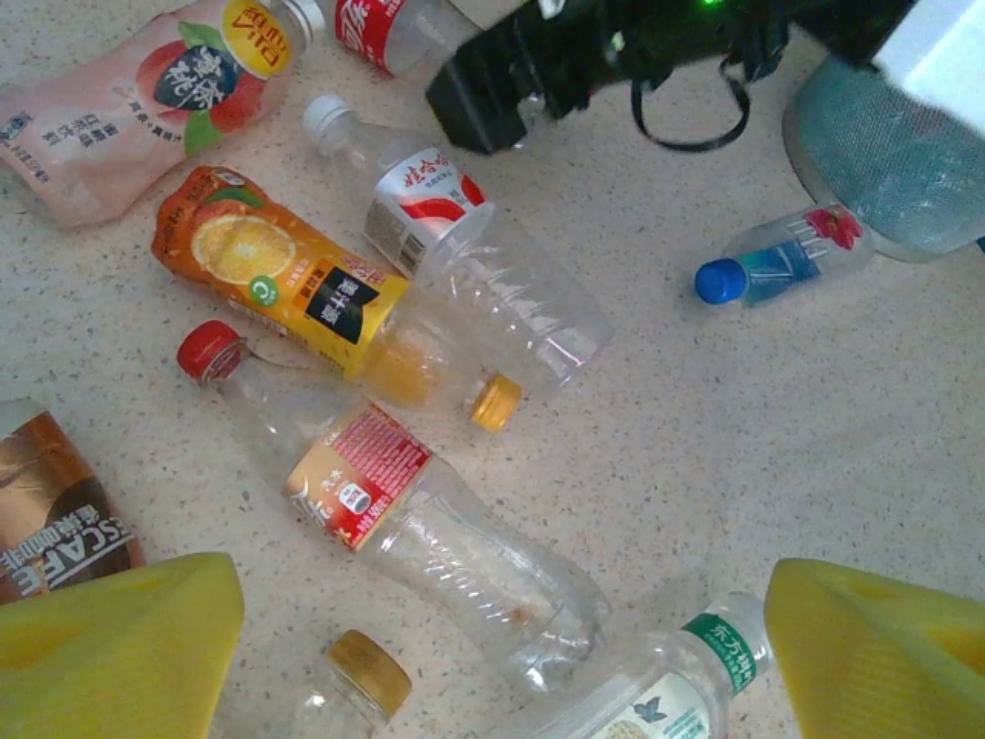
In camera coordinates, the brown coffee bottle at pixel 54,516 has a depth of 9 inches.
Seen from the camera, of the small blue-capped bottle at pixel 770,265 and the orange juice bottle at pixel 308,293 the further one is the small blue-capped bottle.
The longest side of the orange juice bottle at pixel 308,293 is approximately 8 inches.
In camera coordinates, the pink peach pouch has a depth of 12 inches.
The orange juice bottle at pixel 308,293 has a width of 2 inches.
